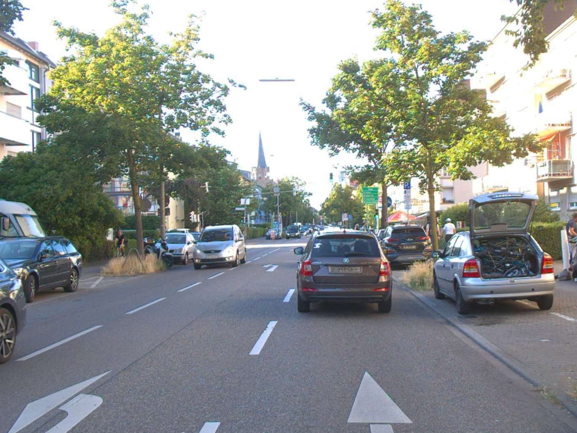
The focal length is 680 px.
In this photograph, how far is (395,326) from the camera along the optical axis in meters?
10.6

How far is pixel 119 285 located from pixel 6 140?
21476mm

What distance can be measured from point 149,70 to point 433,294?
542 inches

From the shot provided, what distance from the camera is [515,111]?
48.8m

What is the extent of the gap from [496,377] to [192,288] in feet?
40.2

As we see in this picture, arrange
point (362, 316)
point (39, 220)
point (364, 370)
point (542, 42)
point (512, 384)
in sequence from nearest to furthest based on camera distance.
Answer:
point (542, 42) < point (512, 384) < point (364, 370) < point (362, 316) < point (39, 220)

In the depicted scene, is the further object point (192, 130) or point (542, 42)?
point (192, 130)

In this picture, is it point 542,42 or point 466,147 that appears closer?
point 542,42

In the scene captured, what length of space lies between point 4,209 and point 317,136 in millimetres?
15994

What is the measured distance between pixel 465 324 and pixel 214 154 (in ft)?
68.5

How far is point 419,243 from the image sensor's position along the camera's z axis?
24019 mm

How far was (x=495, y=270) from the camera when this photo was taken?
38.8ft

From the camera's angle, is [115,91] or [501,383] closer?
[501,383]

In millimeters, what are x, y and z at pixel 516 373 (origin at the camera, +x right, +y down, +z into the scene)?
(2389, 1573, 6983)

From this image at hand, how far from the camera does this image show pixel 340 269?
1140cm

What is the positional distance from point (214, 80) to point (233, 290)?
12.7 m

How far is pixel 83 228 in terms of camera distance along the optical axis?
3211 cm

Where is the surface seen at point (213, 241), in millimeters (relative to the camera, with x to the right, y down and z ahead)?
(-3171, 1021, 29178)

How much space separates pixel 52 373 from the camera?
24.9 ft

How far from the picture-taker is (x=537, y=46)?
6065 millimetres

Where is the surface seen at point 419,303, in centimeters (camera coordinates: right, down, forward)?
(267, 169, 1368)

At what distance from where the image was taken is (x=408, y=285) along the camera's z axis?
17719mm

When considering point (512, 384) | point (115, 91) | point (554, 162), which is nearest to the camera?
point (512, 384)
